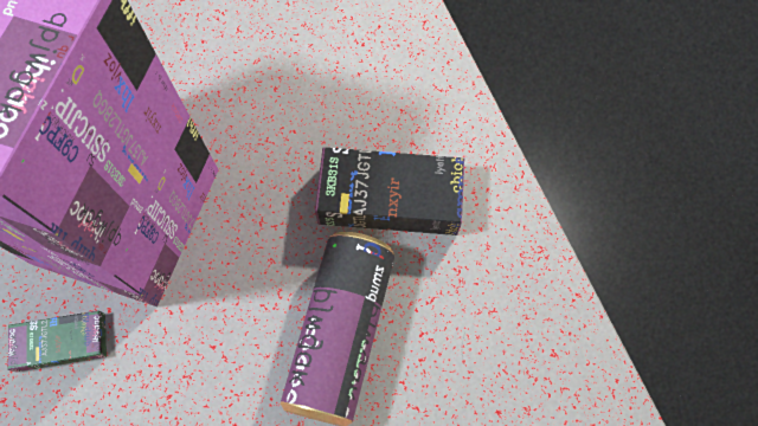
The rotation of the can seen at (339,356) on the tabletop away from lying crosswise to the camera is 76 degrees.
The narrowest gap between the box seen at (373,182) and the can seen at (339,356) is 17mm.
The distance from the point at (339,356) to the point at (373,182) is 141mm.
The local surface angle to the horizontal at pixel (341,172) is 0 degrees.
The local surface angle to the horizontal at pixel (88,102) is 90 degrees.
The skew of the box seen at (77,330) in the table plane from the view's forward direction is 80 degrees.
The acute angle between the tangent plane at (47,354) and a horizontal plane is 0 degrees.
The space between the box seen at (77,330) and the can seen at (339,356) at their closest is 143mm.
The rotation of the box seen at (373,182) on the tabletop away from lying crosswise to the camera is 5 degrees.
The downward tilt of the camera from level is 70 degrees.
